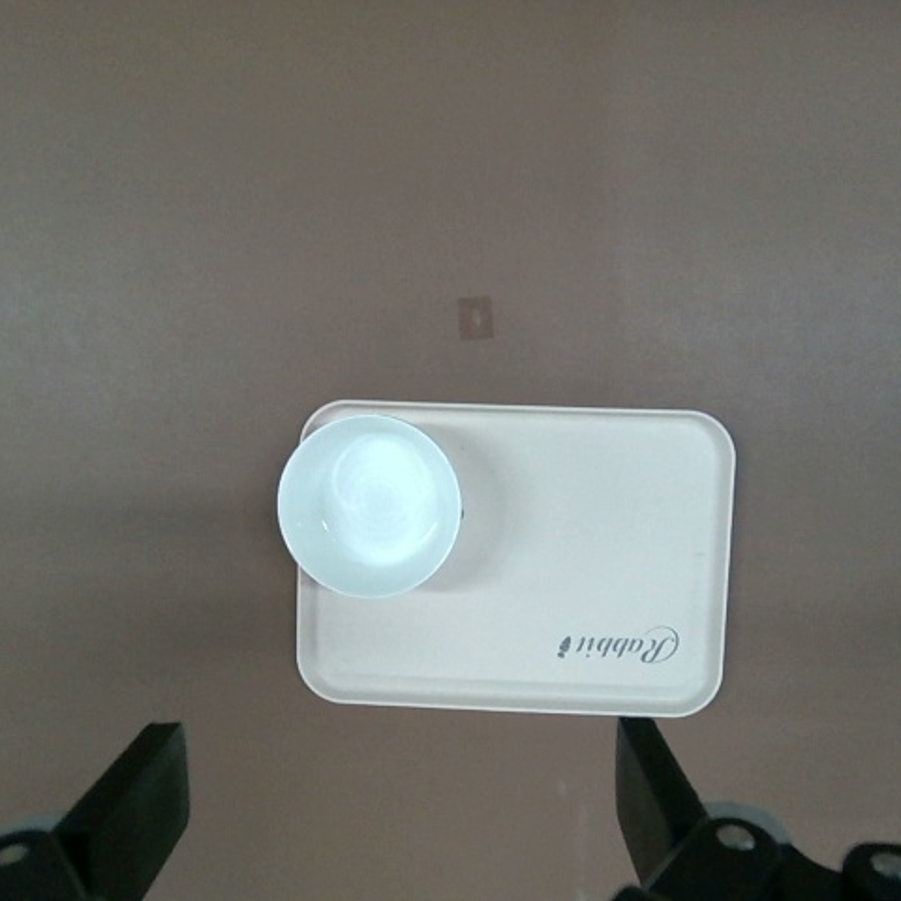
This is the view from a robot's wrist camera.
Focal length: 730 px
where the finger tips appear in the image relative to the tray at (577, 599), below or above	below
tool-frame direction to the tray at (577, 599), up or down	down
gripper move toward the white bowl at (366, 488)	1.9 in left / 0.4 in up / 13.6 in forward
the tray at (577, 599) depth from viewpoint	20.6 in
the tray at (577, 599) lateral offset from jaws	4.0 in right
